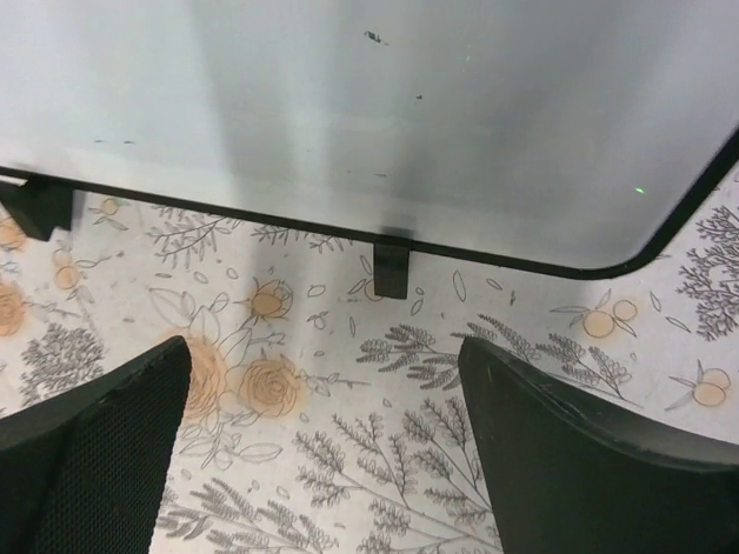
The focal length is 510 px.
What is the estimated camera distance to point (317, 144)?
0.156 meters

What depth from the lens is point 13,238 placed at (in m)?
0.240

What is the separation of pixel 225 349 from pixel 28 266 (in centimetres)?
11.1

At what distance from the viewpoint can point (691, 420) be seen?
0.669 ft

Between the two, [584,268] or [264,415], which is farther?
[264,415]

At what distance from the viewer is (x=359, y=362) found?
0.720ft

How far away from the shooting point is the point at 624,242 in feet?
0.534

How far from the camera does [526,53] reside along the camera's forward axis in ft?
0.390

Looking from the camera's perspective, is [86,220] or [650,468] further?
[86,220]

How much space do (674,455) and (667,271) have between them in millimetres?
158

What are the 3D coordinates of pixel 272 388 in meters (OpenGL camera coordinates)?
(-0.044, -0.050, -0.225)

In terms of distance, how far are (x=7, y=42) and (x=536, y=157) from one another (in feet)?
0.529

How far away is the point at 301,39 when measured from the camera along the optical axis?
127 millimetres

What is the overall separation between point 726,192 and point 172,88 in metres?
0.200

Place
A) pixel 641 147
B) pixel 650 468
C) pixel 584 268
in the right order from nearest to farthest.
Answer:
pixel 650 468, pixel 641 147, pixel 584 268

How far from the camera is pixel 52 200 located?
21.3 cm

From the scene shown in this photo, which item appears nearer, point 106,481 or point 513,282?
point 106,481

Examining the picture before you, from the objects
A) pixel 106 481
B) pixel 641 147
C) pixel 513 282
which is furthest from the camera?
pixel 513 282

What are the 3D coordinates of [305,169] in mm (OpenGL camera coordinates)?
(-21, 35, -166)

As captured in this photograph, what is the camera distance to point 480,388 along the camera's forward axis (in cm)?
13.3

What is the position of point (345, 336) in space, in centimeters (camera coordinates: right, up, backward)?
(-1.1, -2.6, -22.0)

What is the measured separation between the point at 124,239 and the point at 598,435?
0.218 metres

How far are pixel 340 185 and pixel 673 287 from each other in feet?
0.442
